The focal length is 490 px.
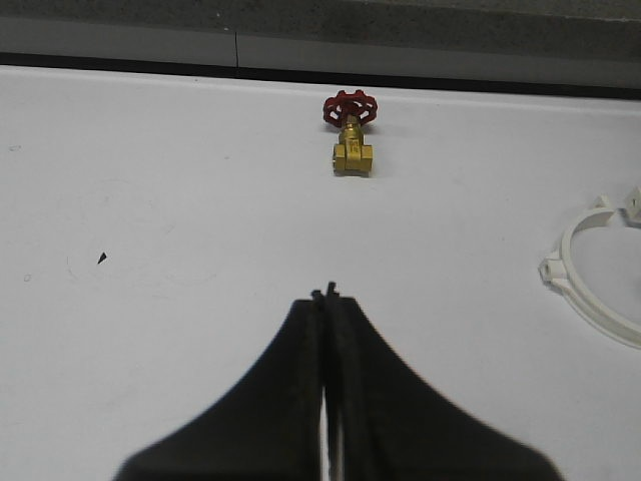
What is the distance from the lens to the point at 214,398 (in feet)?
1.050

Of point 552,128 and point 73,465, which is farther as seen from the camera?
point 552,128

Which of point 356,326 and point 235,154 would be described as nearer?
point 356,326

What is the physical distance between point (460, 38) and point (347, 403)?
1.556 ft

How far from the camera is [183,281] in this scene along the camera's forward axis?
1.215 ft

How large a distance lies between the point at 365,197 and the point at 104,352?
237 mm

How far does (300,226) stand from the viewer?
1.348ft

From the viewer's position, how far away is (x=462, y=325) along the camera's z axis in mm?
365

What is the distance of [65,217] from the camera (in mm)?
397

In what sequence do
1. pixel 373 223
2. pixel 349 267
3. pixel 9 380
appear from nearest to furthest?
pixel 9 380 < pixel 349 267 < pixel 373 223

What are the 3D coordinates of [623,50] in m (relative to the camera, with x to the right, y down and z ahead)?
(0.306, -0.169, 0.500)

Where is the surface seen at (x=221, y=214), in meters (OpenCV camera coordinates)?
(-0.083, -0.003, 0.411)

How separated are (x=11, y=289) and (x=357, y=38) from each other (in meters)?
0.369

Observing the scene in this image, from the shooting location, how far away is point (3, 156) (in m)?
0.432

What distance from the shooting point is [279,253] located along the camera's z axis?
1.290ft

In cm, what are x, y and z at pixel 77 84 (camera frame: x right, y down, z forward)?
(-24.5, -13.4, 49.8)

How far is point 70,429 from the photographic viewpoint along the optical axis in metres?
0.302

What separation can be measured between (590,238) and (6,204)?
0.487 meters

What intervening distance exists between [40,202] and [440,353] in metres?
0.336

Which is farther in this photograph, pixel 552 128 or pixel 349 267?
pixel 552 128

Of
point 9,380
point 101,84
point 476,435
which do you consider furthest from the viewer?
point 101,84

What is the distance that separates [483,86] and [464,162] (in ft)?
0.416

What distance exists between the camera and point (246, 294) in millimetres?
368
